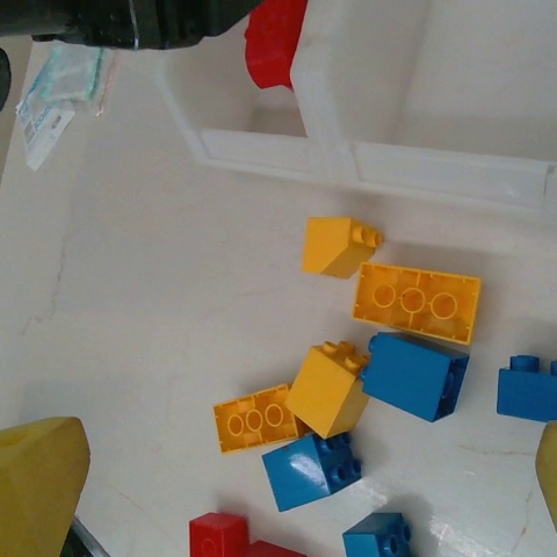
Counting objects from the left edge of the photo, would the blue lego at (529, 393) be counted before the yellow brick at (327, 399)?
no
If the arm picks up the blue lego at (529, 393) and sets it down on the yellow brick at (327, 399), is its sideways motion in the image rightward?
no
